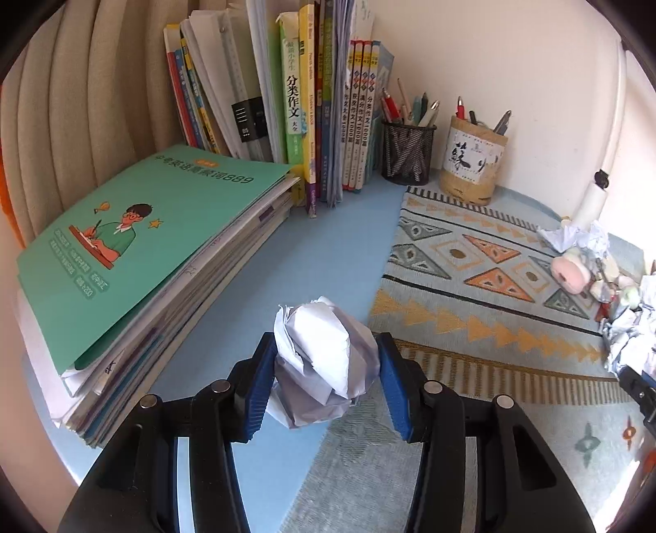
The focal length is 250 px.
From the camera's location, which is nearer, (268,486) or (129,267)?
(268,486)

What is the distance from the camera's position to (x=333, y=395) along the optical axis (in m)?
0.10

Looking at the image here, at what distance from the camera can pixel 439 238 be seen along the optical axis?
0.26m

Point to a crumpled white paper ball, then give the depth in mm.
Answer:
(324, 361), 95 mm

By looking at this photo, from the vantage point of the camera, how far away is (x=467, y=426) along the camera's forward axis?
60 mm

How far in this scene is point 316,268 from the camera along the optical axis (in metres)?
0.22

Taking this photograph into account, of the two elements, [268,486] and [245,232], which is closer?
[268,486]

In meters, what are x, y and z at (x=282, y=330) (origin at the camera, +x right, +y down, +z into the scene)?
(-0.018, 0.024, 0.103)

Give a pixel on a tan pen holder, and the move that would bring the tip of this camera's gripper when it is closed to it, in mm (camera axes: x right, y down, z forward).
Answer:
(472, 164), offset (208, -189, 159)

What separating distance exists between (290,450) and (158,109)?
0.42 meters

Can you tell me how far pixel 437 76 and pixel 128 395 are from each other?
533 millimetres

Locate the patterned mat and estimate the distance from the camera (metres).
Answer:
(472,295), 0.194 metres

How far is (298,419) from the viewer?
0.10 m

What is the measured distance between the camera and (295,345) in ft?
0.33

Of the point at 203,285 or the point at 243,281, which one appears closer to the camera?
the point at 203,285

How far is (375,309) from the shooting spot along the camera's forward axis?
0.18 metres

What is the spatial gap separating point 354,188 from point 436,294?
0.638 feet

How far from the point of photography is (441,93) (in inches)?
11.97

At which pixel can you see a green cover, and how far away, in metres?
(135,246), 0.145 metres

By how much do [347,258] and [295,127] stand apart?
14.1 centimetres

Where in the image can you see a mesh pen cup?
[406, 152]

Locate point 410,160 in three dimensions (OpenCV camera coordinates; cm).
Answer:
(13.0, -17.3, 34.3)
